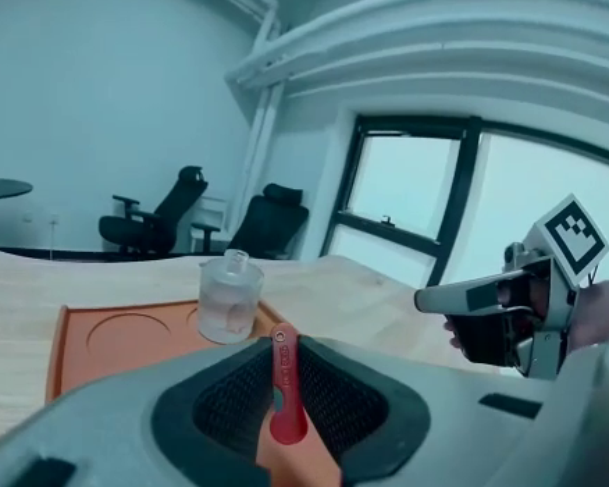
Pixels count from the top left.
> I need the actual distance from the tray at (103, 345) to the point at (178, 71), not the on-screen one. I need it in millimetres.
2231 mm.
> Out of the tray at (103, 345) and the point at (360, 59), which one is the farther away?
The point at (360, 59).
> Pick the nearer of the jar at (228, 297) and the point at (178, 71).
The jar at (228, 297).
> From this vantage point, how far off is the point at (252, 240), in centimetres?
155.7 cm.
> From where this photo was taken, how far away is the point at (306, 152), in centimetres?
169.3 cm.
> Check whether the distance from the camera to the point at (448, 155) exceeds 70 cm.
Yes.
